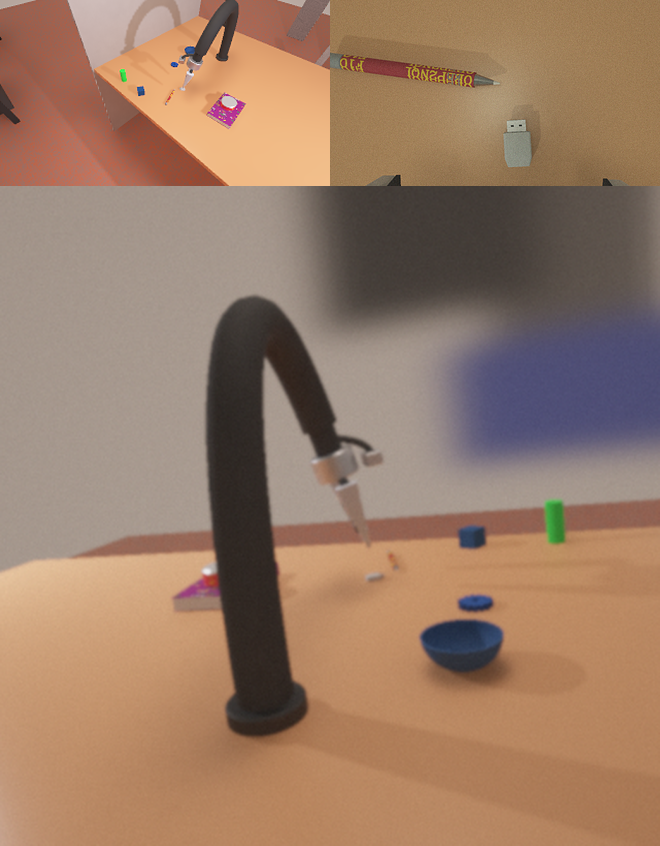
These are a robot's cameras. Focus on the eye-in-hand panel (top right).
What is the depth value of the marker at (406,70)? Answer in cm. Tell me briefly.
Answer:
The distance between the lens and the marker at (406,70) is 20.6 cm.
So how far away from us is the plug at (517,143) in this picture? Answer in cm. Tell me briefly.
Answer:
The range from the camera to the plug at (517,143) is 19.7 cm.
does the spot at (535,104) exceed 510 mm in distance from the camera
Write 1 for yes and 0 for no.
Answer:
0
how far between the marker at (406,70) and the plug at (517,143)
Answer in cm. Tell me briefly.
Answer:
The real-world distance between the marker at (406,70) and the plug at (517,143) is approximately 10.0 cm.
